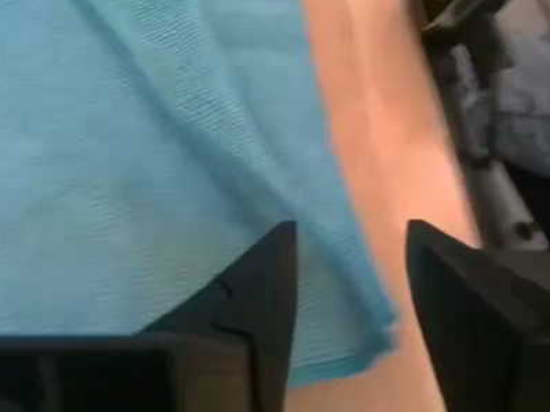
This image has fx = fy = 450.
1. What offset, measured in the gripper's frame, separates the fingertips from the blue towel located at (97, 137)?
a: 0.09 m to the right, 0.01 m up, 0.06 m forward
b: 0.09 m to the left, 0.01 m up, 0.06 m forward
b
